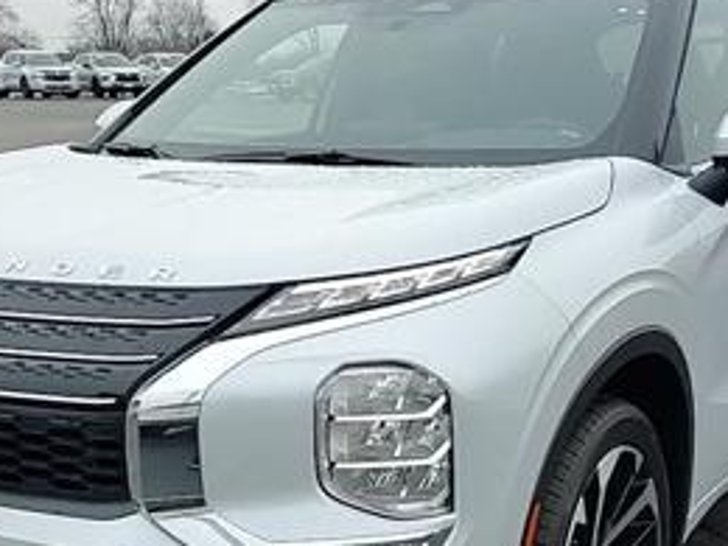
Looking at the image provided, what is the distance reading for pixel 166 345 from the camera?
2468mm

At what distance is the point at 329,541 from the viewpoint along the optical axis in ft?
7.90

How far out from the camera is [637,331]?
10.0 ft

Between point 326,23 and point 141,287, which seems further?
point 326,23

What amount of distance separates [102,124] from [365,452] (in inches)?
84.4

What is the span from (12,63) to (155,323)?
1996 inches

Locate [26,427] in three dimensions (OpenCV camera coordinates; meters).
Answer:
(-0.62, 0.28, 2.51)

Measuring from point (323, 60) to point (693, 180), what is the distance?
122 centimetres

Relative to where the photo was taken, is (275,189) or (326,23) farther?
(326,23)

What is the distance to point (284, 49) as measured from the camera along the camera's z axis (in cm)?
434

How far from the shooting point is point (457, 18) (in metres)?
4.08

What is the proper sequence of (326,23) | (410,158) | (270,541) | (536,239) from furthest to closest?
(326,23)
(410,158)
(536,239)
(270,541)

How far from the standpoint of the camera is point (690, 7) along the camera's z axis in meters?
3.91

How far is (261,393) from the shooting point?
2.40 meters

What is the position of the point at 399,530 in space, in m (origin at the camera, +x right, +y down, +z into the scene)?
(0.06, 0.46, 2.44)

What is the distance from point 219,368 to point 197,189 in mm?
803

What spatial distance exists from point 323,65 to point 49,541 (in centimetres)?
207

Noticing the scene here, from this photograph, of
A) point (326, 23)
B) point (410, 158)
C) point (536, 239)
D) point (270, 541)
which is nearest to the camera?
point (270, 541)

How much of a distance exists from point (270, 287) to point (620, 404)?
0.95 m

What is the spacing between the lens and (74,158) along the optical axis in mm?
3813

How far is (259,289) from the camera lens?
8.22ft

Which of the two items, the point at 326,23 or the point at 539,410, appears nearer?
the point at 539,410

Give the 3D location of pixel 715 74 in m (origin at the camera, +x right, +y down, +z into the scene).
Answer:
(1.00, -0.56, 4.02)
